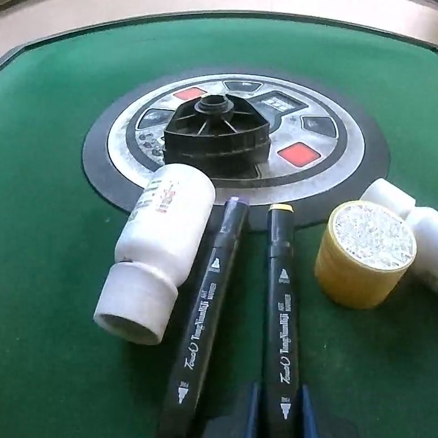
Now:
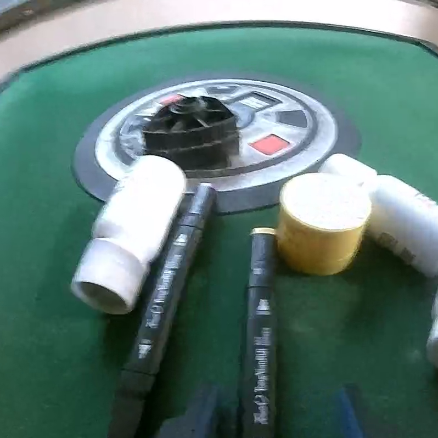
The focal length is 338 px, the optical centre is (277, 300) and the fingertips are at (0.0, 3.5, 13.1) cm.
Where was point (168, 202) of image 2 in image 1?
[199, 219]
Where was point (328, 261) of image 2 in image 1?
[371, 297]
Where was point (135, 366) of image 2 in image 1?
[173, 411]
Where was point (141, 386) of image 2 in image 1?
[179, 430]
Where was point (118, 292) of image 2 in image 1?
[148, 326]
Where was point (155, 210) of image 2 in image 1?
[186, 230]
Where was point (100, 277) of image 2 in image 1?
[128, 309]
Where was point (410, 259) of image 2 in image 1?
out of view
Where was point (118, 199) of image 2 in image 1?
[145, 216]
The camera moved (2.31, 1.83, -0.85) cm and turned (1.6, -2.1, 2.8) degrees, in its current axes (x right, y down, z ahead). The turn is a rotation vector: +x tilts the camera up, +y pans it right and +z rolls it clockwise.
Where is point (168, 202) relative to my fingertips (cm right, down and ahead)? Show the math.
Same point in image 1: (199, 219)
Lens distortion: too large to triangulate
Depth ≈ 15.1 cm
Right of the camera ≈ -5.2 cm
Down from the camera ≈ -4.7 cm
From the fingertips = (right, down, depth) − fingertips = (-5.2, -4.7, 15.1) − (0.0, 3.5, 13.1) = (-5.2, -8.2, 2.0) cm
Would closing now pinch that exact spot? no
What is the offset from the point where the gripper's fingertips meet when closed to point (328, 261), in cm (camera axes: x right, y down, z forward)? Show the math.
Same point in image 1: (371, 297)
Lens distortion: small
Corrected for the turn = (371, 297) rotated by (-1.6, 2.1, -2.8) degrees = (384, 302)
Parallax in x = 384 − 328 = 56 px
Pixels from centre = 384 − 277 = 107 px
Depth = (focal length × move right − pixels from centre × move ahead) ÷ parallax = (338 × 2.31 − 107 × (-0.85)) ÷ 56 = (780.78 − (-90.95)) ÷ 56 = 871.73 ÷ 56 = 15.6 cm
Right of the camera = (x − centre x) × depth ÷ focal length = (328 − 277) × 15.6 ÷ 338 = 2.4 cm
Down from the camera = (y − centre y) × depth ÷ focal length = (261 − 300) × 15.6 ÷ 338 = -1.8 cm
From the fingertips = (right, down, depth) − fingertips = (2.4, -1.8, 15.6) − (0.0, 3.5, 13.1) = (2.4, -5.3, 2.5) cm
Would closing now pinch that exact spot? no
